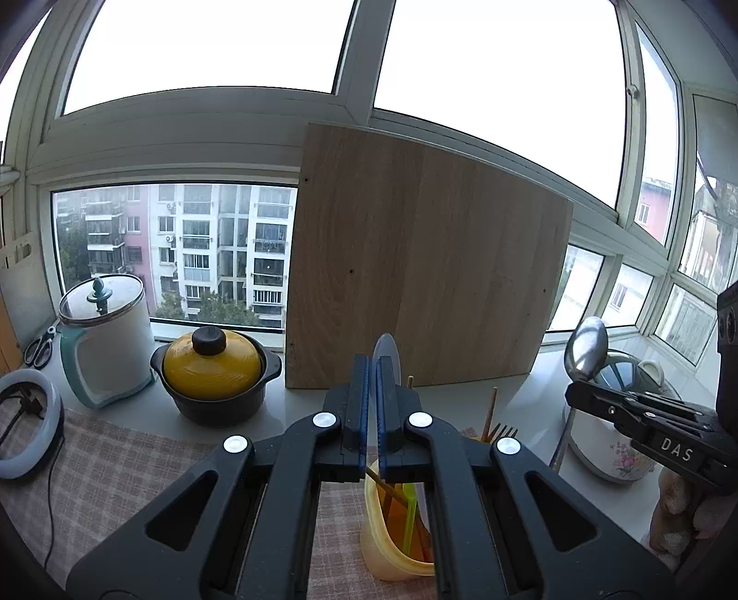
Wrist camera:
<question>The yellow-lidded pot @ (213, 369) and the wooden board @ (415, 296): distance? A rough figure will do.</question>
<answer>317 millimetres</answer>
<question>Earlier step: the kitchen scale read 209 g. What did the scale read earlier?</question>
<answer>209 g</answer>
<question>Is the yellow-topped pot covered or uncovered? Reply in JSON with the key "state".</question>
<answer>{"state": "covered"}</answer>
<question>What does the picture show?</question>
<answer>A black gripper reaches over a cup of utensils on a counter by the windows, with pots, a white lidded container and a large wooden board around it.</answer>
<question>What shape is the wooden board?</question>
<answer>It is roughly rectangular.</answer>
